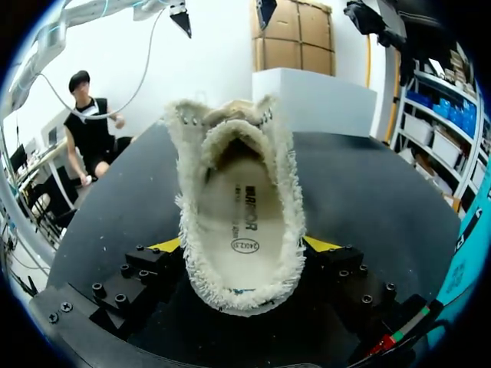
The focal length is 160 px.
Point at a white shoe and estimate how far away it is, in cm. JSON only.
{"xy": [239, 201], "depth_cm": 12.8}
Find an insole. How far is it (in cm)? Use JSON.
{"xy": [241, 222], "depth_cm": 11.1}
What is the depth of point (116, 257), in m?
0.101
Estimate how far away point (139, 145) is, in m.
0.318
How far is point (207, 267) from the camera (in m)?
0.067
